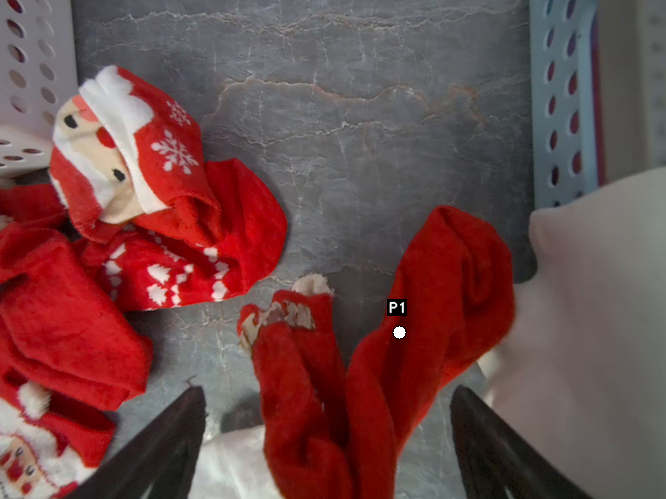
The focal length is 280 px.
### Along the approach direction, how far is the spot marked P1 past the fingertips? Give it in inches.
Something like 1.1 inches.

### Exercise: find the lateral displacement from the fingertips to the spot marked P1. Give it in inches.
Close to 1.2 inches to the right.

